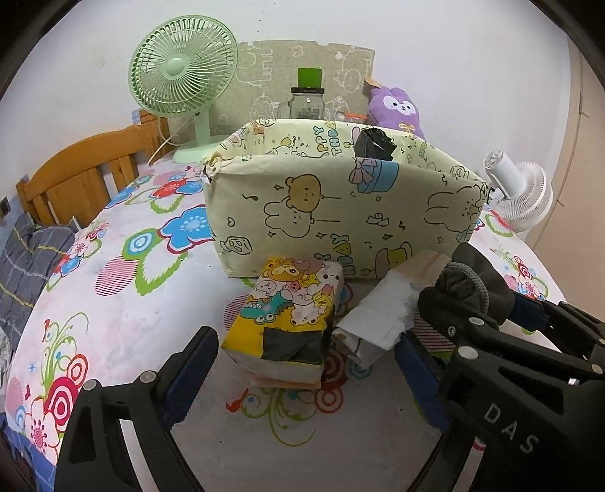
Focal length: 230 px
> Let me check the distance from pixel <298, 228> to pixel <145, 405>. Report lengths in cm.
12.3 cm
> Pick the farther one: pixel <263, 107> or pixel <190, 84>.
pixel <263, 107>
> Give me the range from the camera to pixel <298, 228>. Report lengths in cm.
14.3 cm
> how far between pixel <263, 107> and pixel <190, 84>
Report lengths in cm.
26.6 cm
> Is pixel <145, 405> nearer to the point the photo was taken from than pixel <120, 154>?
yes
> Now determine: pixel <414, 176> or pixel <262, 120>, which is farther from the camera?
pixel <262, 120>
